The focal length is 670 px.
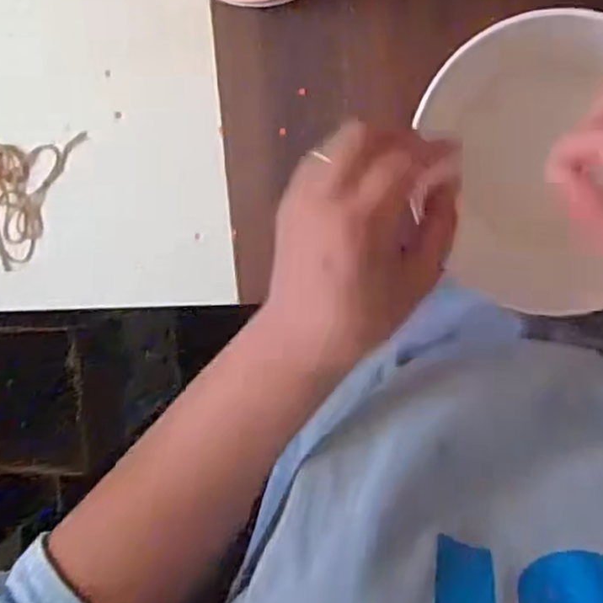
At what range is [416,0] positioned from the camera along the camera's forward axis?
46.1cm

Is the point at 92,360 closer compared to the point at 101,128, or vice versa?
the point at 101,128

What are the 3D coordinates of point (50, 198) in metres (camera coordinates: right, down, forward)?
(-0.208, -0.092, 0.594)

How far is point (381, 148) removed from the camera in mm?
291

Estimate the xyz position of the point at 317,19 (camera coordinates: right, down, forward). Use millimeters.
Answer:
(12, -214, 482)

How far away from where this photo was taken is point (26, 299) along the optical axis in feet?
2.024

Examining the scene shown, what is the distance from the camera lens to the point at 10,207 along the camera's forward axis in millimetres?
599

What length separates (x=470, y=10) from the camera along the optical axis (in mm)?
456

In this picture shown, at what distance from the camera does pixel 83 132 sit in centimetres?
56.9

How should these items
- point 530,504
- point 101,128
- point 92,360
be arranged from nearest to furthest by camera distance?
point 530,504 < point 101,128 < point 92,360

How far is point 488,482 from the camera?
0.278 m

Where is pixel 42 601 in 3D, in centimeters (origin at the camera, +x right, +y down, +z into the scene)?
(-10.8, 12.5, 33.5)

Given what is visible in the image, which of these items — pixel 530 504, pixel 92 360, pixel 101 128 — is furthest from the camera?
pixel 92 360

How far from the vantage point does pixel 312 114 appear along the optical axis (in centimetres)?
50.2

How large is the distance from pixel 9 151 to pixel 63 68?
0.275 feet

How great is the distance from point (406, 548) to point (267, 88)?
0.365 m

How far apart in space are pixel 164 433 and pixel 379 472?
11.7 cm

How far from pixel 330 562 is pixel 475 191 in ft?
1.026

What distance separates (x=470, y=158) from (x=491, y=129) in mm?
27

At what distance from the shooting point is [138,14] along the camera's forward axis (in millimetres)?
532

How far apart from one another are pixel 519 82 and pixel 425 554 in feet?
1.117

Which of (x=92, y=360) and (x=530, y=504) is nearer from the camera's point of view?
(x=530, y=504)
